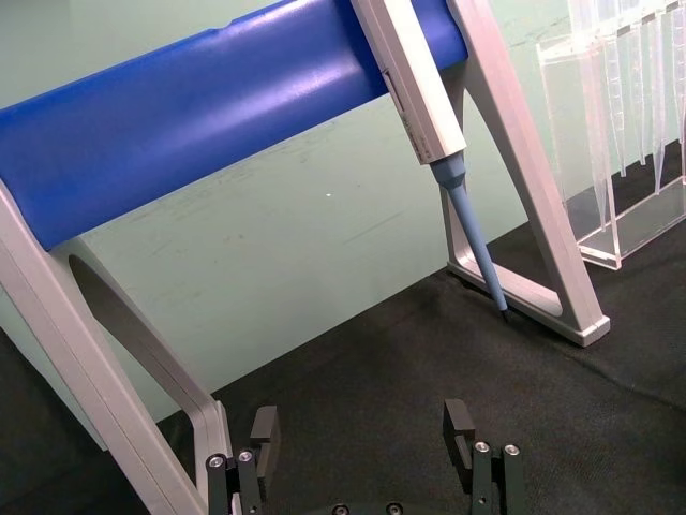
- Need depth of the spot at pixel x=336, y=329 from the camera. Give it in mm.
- 427 millimeters or so.
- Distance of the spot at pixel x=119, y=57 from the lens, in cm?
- Around 54.8 centimeters.
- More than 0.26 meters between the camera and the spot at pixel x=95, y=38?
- yep
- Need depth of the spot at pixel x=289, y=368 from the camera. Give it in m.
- Somewhere near 0.403 meters.
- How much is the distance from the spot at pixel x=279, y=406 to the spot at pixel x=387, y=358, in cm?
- Around 10.1 centimeters, point to point.
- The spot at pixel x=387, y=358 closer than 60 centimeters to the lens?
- yep
